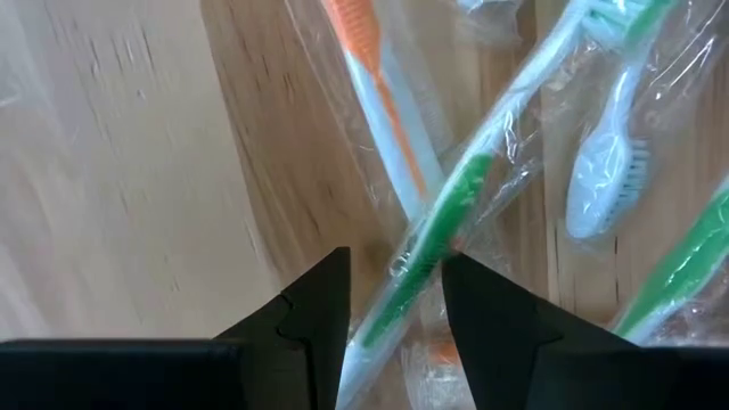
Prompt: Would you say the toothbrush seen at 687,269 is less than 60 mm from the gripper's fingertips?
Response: nope

